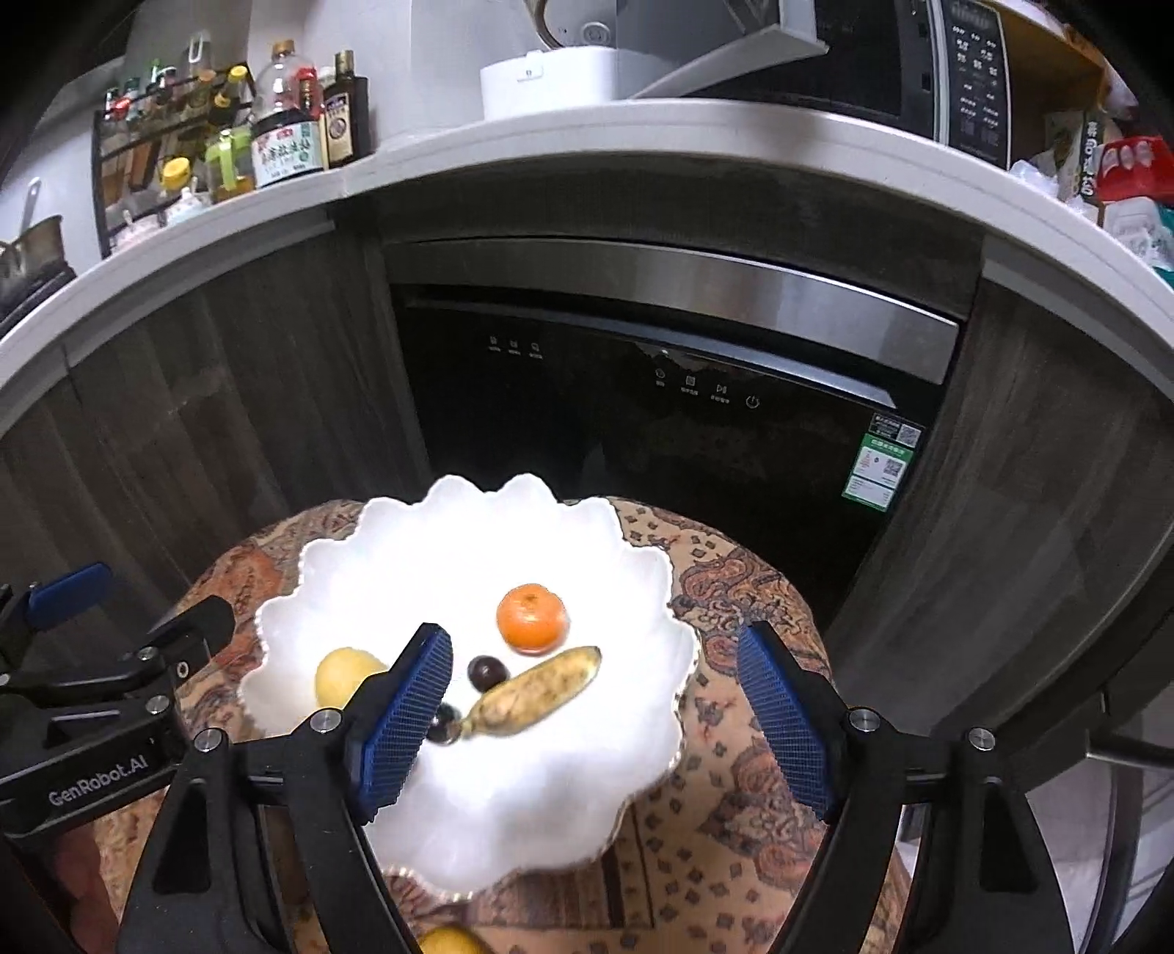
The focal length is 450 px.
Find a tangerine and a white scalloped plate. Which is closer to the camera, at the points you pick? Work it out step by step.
Tangerine: at (533, 618), depth ≈ 28.3 cm
White scalloped plate: at (478, 529), depth ≈ 33.9 cm
Comparison: 28.3 < 33.9
Closer: tangerine
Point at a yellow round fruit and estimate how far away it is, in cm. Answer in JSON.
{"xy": [345, 676], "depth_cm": 22.8}
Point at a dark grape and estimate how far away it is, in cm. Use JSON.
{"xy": [486, 672], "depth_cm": 26.4}
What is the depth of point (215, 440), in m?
0.381
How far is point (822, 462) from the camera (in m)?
0.348
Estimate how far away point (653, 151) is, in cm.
23.9
